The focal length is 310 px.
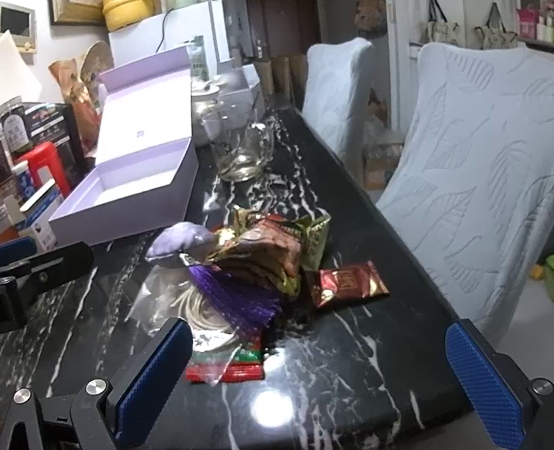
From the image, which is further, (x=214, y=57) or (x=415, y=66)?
(x=415, y=66)

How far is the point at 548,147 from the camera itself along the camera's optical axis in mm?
299

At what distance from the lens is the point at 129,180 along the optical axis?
1.923ft

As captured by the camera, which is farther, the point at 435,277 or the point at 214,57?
the point at 214,57

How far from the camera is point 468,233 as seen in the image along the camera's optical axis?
1.461 ft

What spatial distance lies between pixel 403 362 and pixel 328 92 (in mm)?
882

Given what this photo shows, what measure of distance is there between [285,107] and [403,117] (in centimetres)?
144.3

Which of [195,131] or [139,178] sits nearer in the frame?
[139,178]

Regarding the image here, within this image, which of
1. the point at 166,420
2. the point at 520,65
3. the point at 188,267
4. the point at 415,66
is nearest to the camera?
the point at 166,420

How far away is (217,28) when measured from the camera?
1.071m

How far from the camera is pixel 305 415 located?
0.171 meters

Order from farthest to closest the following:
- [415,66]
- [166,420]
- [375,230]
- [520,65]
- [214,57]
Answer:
[415,66] > [214,57] > [520,65] > [375,230] > [166,420]

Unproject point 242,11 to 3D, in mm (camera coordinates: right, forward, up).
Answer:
(-529, 3233, 2700)

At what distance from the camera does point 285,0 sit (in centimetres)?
322.3

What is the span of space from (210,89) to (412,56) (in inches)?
68.48

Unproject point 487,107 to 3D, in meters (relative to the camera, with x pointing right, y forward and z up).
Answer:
(0.363, 0.423, 0.212)

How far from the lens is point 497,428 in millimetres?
54

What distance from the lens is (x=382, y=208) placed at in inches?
27.13

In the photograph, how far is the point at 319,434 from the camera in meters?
0.158

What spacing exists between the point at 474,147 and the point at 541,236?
203mm

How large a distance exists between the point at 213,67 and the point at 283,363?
1.236 m

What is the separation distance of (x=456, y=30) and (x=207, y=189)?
88.66 inches

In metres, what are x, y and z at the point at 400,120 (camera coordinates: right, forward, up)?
(0.874, 2.020, 0.765)
